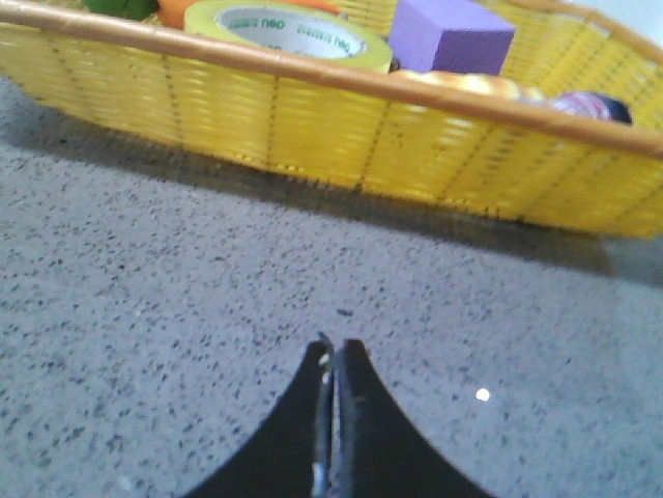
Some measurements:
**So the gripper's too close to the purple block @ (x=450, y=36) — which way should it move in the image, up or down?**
Down.

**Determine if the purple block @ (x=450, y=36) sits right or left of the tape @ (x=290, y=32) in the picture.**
Right.

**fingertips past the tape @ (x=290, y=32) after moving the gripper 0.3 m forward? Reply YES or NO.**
YES.

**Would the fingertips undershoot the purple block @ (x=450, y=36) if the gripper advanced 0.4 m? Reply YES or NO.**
NO.

